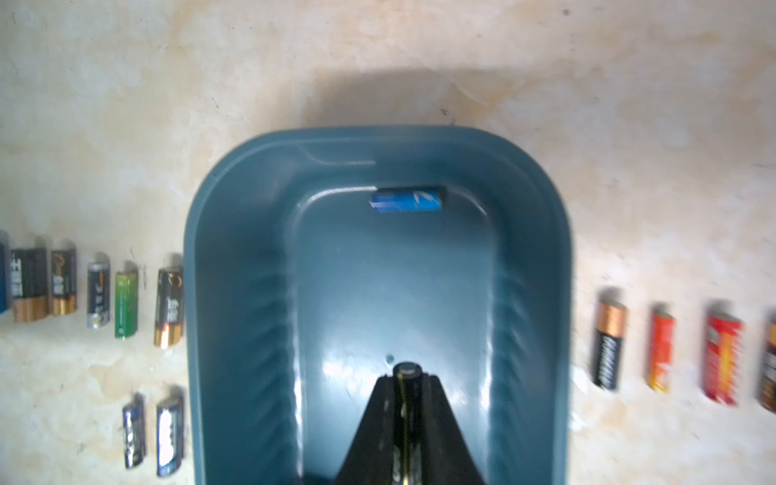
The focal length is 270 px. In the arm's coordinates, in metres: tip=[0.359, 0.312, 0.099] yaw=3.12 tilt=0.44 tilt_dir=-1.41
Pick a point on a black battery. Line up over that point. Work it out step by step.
Black battery: at (405, 405)
Where the gripper would land: (409, 395)
Offset right in the picture: about -0.001 m
Offset up in the picture: about 0.004 m
Picture right, in the arm's axes = (cos(yaw), sin(yaw)) = (cos(3.12), sin(3.12)) = (-1.000, 0.022)
Picture up, in the arm's axes = (-sin(yaw), cos(yaw)) = (-0.022, -1.000)
Move = offset right * picture right + offset up * picture up = -0.001 * (-1.000, 0.022) + 0.004 * (-0.022, -1.000) = (0.001, -0.004) m
Goal = tip + move = (0.359, 0.312) + (0.001, -0.004) = (0.360, 0.308) m
Distance to move = sqrt(0.001^2 + (-0.004)^2) = 0.004 m
Lined up already (within 0.02 m)? 0.004 < 0.02, so yes
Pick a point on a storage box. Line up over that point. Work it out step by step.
Storage box: at (235, 293)
Where the gripper would land: (409, 395)
Offset right in the picture: about -0.093 m
Offset up in the picture: about 0.022 m
Picture right, in the arm's axes = (cos(yaw), sin(yaw)) = (cos(3.12), sin(3.12)) = (-1.000, 0.022)
Picture up, in the arm's axes = (-sin(yaw), cos(yaw)) = (-0.022, -1.000)
Move = offset right * picture right + offset up * picture up = -0.093 * (-1.000, 0.022) + 0.022 * (-0.022, -1.000) = (0.093, -0.024) m
Goal = tip + move = (0.359, 0.312) + (0.093, -0.024) = (0.452, 0.288) m
Distance to move = sqrt(0.093^2 + (-0.024)^2) = 0.096 m
Lined up already (within 0.02 m)? 0.096 >= 0.02, so no
